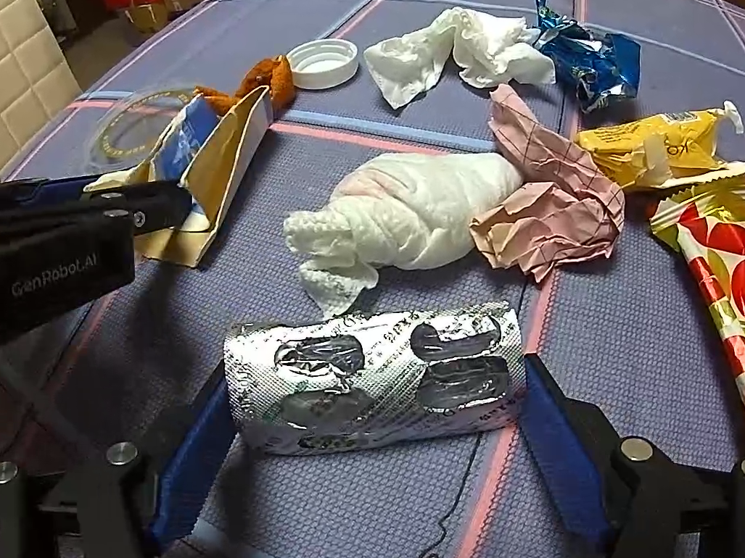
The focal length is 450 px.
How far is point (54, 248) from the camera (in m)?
0.07
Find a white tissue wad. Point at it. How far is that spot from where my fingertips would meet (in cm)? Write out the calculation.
Where the fingertips would meet: at (382, 369), depth: about 12.9 cm
White tissue wad: at (415, 217), depth: about 13.0 cm
Ahead = object depth - fingertip depth = 13.0 - 12.9 = 0.1 cm
Right of the fingertips: about 1.0 cm
Down from the fingertips: about -4.5 cm
Distance = sqrt(ahead^2 + right^2 + down^2) = sqrt(0.1^2 + 1.0^2 + (-4.5)^2) = 4.6 cm
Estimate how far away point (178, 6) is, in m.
1.91
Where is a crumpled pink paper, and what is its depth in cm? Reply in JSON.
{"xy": [545, 203], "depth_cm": 13.8}
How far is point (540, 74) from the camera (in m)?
0.19
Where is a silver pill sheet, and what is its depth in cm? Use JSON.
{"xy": [375, 380], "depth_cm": 10.1}
